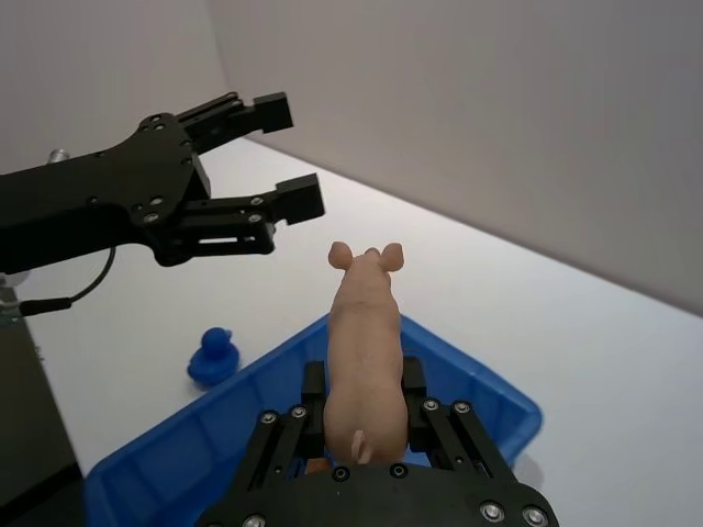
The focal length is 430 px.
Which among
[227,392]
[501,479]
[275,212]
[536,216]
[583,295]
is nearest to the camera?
[501,479]

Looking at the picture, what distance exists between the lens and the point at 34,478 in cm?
102.2

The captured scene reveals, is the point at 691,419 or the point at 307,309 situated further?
the point at 307,309

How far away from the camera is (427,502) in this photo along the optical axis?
101 mm

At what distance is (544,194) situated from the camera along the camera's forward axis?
0.485 meters

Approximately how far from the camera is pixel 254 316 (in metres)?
0.481

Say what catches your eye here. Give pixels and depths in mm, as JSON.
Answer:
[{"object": "pig", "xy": [365, 323], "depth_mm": 159}, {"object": "small blue duck toy", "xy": [214, 356], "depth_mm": 398}]

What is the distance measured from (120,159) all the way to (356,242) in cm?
39.3

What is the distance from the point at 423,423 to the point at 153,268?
1.701 ft

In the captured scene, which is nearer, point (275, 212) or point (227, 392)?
point (275, 212)

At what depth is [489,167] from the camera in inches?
20.58

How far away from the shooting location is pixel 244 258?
1.869ft

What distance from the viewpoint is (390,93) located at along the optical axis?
586 mm

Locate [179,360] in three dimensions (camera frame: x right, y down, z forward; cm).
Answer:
(-17.2, 9.8, 43.8)

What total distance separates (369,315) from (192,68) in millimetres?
851

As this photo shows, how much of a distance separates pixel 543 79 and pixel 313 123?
1.355 ft

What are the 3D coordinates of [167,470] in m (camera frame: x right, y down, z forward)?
(-0.127, 0.145, 0.301)

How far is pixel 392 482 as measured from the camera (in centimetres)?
10.6
